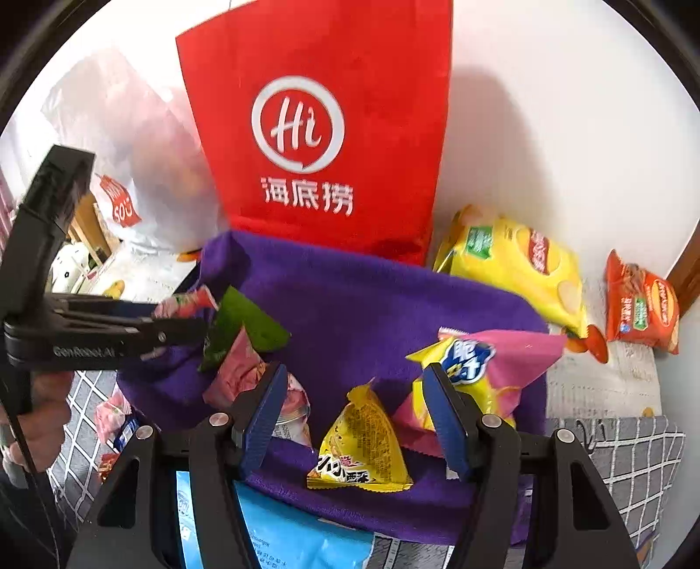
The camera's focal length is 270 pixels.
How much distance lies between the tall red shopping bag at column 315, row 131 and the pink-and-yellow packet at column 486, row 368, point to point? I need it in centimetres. 19.0 cm
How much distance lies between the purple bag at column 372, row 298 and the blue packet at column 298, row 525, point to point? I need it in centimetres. 19.5 cm
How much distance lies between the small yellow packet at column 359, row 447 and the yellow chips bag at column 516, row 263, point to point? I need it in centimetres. 21.5 cm
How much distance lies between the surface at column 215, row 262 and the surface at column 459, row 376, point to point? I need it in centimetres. 24.4 cm
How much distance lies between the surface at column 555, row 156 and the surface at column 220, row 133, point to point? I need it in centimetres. 34.8 cm
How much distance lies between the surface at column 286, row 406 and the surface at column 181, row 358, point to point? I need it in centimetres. 13.3 cm
